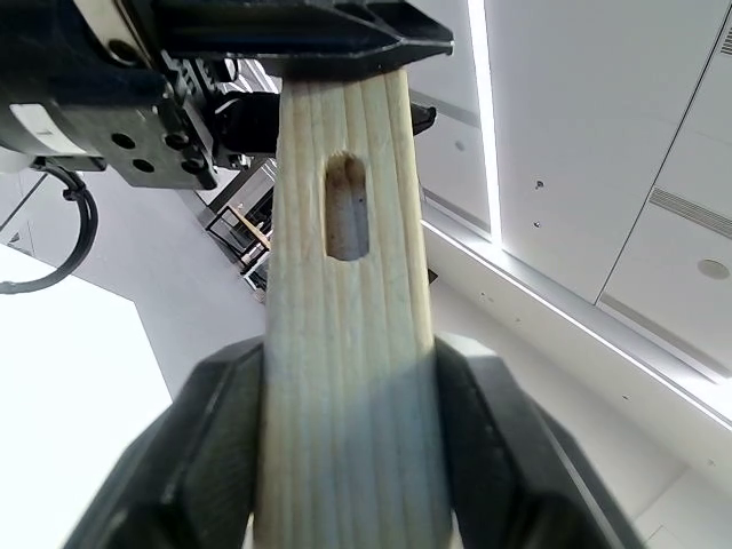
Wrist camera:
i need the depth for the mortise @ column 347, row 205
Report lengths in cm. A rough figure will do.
Approx. 11 cm
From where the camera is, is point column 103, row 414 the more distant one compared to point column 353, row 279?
Yes
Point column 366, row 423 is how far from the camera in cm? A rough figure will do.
Approx. 8 cm
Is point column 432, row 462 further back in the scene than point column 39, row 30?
No
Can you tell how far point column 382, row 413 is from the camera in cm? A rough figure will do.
Approx. 8 cm
